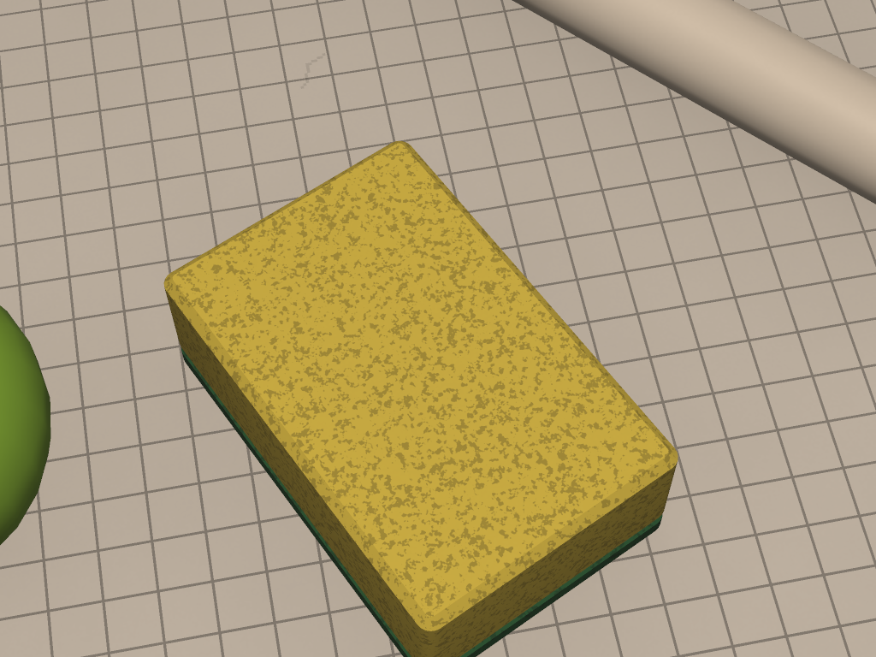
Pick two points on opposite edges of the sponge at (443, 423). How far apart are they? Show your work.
True span ≈ 9.8 cm
Edge pixels: (283, 207), (568, 591)
Apparent span = sqrt((568 - 283)^2 + (591 - 207)^2) = 478 px
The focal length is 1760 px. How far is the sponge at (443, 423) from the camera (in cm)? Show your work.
Depth = focal length * true span / apparent span = 1760 * 9.8 / 478 = 36.1 cm
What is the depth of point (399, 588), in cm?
32.5
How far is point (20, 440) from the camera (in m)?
0.332
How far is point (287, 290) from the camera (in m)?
0.355
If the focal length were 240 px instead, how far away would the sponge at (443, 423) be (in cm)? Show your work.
Depth = focal length * true span / apparent span = 240 * 9.8 / 478 = 4.9 cm
